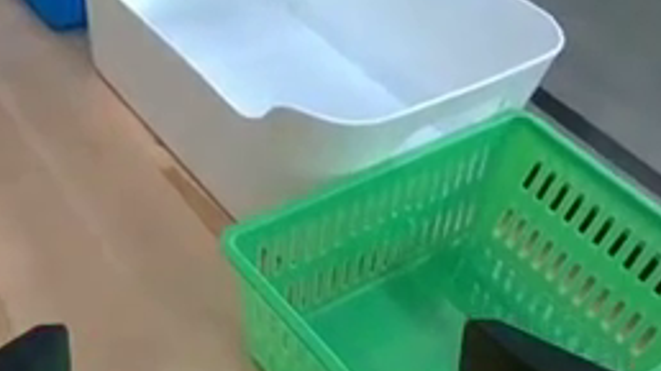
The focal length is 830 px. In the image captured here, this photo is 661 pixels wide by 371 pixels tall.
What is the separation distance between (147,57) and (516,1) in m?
0.16

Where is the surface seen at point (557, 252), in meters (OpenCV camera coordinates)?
(0.089, 0.027, 0.351)

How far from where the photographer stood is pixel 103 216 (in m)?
0.34

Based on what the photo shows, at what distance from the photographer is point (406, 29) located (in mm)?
423

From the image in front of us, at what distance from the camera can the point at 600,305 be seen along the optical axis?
0.34m

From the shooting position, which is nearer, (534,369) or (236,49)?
(534,369)

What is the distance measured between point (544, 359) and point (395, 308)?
243 millimetres

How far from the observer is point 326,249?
307mm

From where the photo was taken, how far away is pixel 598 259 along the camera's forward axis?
0.34 meters

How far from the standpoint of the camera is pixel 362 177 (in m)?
0.30

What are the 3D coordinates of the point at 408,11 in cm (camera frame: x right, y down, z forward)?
(3.6, -8.4, 41.7)

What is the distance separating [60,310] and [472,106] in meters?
0.17

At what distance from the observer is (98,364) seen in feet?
0.94

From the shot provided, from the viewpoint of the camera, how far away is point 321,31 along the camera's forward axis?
0.47 m

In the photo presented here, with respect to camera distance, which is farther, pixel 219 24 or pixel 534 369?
pixel 219 24

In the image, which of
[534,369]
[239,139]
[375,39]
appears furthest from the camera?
[375,39]

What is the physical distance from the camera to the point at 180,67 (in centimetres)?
33.6

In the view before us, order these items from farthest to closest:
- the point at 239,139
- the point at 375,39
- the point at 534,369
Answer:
the point at 375,39
the point at 239,139
the point at 534,369

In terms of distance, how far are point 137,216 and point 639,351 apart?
204 mm

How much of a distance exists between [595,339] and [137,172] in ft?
0.66

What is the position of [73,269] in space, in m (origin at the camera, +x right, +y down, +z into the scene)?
(-0.102, 0.033, 0.316)

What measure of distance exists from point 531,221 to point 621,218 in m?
0.04
